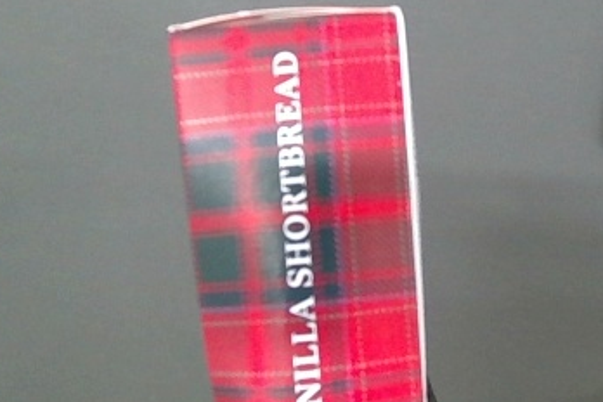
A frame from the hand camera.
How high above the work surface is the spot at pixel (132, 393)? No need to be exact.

0 centimeters

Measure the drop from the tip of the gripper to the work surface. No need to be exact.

39 centimeters

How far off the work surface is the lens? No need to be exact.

54 centimeters

